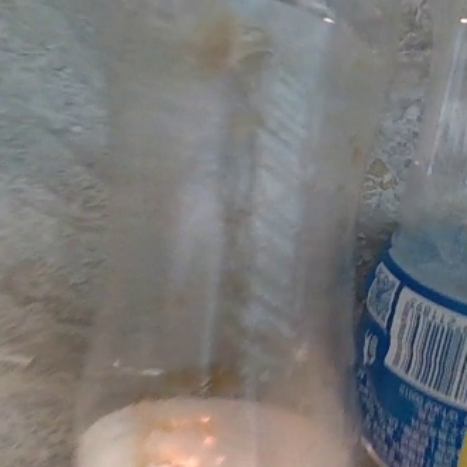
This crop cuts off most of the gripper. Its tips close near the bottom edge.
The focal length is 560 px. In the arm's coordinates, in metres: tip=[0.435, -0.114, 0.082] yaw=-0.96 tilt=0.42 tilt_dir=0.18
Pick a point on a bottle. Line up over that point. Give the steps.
Bottle: pixel (251, 44)
Where the gripper would land: (181, 362)
Error right in the image ≈ 0.020 m
Error up in the image ≈ 0.086 m
Image right, in the arm's axes = (cos(yaw), sin(yaw)) = (cos(-0.96), sin(-0.96)) = (0.574, -0.819)
Image up, in the arm's axes = (-sin(yaw), cos(yaw)) = (0.819, 0.574)
Move = error right × image right + error up × image up = 0.020 × (0.574, -0.819) + 0.086 × (0.819, 0.574) = (0.082, 0.033) m
Target = tip + move = (0.435, -0.114) + (0.082, 0.033) = (0.517, -0.081) m
Length of the move = √(0.082² + 0.033²) = 0.088 m
Lined up to begin with (within 0.02 m)? 0.088 ≥ 0.02, so no
